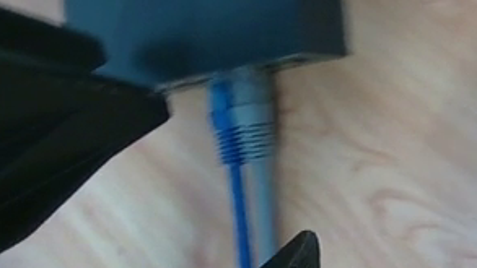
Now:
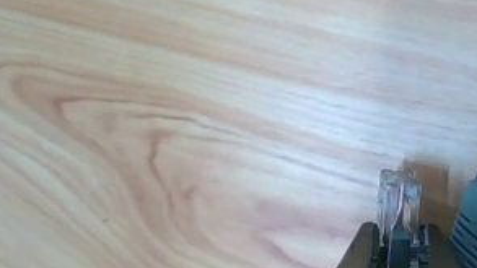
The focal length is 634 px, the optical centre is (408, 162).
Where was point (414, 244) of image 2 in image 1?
moved
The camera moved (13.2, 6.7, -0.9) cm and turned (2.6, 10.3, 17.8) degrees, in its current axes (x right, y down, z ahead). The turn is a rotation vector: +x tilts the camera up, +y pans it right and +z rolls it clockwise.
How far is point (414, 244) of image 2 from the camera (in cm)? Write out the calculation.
Same point in image 1: it moved, so can't triangulate
Depth by eye ~ 14.1 cm
